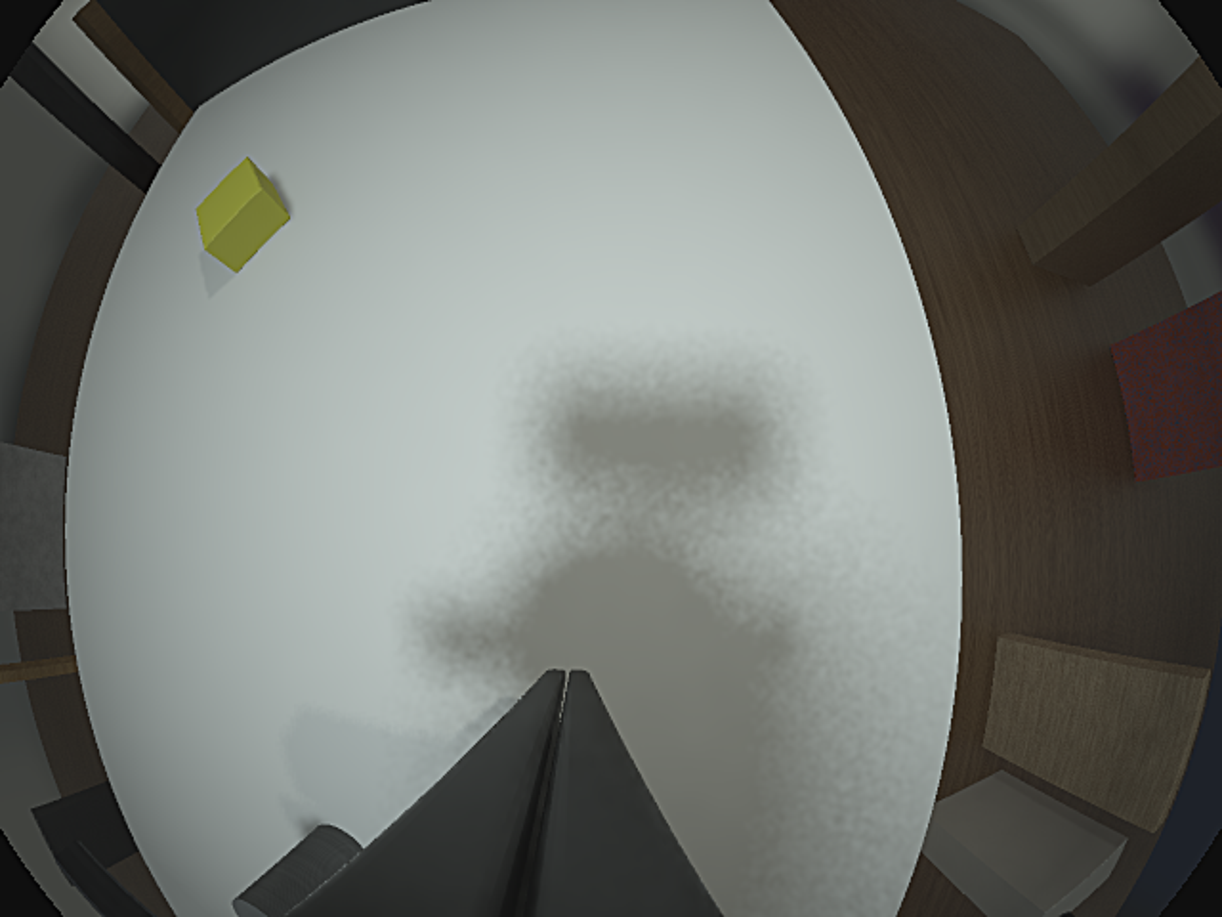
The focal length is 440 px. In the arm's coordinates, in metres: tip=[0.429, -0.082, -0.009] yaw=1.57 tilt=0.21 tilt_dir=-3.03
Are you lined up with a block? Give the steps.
Block: at (241, 216)
Where the gripper would land: (582, 633)
Offset right in the picture ≈ -0.171 m
Offset up in the picture ≈ 0.175 m
Picture right, in the arm's axes = (cos(yaw), sin(yaw)) = (cos(1.57), sin(1.57)) = (0.001, 1.000)
Picture up, in the arm's axes = (-sin(yaw), cos(yaw)) = (-1.000, 0.001)
Move = offset right × picture right + offset up × picture up = -0.171 × (0.001, 1.000) + 0.175 × (-1.000, 0.001) = (-0.175, -0.171) m
Goal = tip + move = (0.429, -0.082) + (-0.175, -0.171) = (0.254, -0.253) m
Length of the move = √((-0.175)² + (-0.171)²) = 0.245 m
Lined up (within 0.02 m)? 0.245 ≥ 0.02, so no
